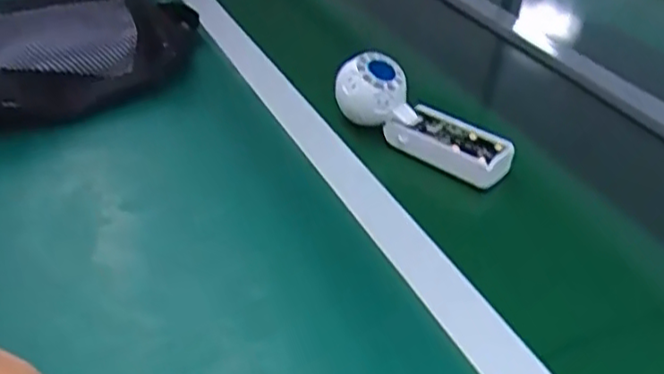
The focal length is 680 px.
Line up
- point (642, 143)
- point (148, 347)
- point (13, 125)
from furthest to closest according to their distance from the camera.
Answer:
1. point (642, 143)
2. point (13, 125)
3. point (148, 347)

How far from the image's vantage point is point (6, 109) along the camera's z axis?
551mm

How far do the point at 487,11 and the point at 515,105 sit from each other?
20.4 centimetres

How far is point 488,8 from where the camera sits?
1.396 metres

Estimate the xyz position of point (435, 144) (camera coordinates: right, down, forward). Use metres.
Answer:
(0.088, -0.036, 0.578)

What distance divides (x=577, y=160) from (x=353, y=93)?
88.6cm

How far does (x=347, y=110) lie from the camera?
2.057 ft

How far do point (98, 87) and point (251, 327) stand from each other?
1.042 ft

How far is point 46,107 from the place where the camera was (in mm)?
565

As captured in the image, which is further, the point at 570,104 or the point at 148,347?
the point at 570,104

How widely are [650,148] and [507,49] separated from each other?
1.092 ft

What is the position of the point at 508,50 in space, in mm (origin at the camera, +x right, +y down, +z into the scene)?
(351, -271, 1344)

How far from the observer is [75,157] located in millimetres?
550

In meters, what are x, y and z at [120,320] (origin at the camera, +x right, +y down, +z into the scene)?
(-0.131, 0.083, 0.419)

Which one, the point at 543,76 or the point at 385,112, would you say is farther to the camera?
the point at 543,76

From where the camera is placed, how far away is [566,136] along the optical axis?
1.367 meters

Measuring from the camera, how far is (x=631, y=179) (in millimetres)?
1328

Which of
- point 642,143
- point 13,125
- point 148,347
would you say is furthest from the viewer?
point 642,143

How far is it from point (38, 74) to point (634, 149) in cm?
112.8

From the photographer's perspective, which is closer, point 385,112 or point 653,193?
point 385,112

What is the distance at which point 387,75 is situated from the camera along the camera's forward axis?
1.971ft

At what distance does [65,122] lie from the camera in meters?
0.576

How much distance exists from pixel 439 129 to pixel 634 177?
35.36 inches
